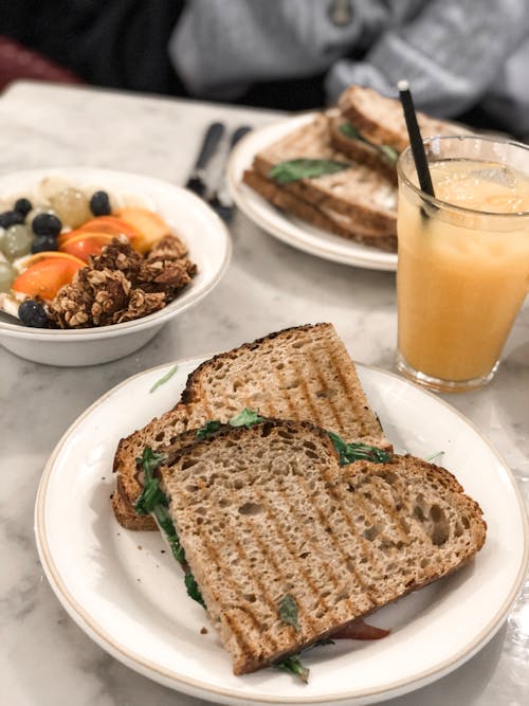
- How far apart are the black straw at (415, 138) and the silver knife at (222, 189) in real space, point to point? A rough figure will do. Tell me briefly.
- I get 0.32 metres.
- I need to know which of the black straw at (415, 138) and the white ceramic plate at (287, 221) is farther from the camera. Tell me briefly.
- The white ceramic plate, by depth.
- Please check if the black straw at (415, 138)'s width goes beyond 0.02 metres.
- no
